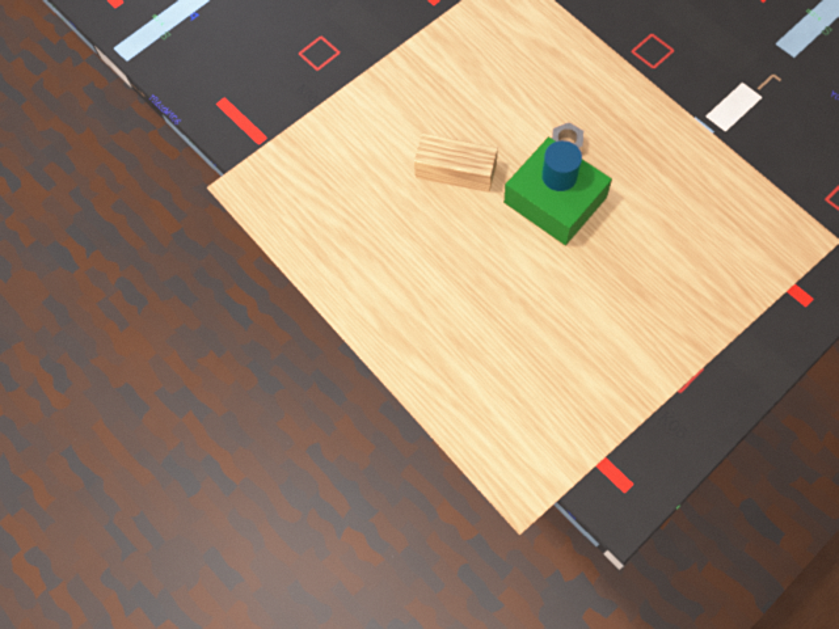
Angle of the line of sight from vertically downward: 22°
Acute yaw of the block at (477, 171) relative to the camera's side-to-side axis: 14°
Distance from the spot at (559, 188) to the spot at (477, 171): 0.085 m
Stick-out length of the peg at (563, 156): 0.036 m
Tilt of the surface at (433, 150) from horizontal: 0°
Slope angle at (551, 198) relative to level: 0°
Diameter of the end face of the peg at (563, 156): 0.035 m
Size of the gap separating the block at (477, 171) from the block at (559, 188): 0.019 m
